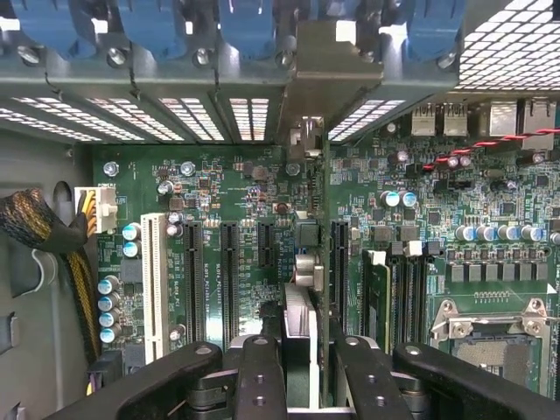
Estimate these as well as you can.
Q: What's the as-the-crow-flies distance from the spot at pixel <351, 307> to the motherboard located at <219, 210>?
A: Around 96 mm
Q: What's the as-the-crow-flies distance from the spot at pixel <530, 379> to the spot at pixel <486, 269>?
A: Around 79 mm
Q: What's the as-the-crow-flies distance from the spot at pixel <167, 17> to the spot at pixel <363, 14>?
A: Around 47 mm
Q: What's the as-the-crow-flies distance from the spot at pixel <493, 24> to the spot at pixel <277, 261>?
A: Around 144 mm
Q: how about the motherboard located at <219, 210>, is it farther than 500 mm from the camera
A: No
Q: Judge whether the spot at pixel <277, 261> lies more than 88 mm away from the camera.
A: Yes
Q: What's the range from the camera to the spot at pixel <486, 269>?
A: Around 199 mm
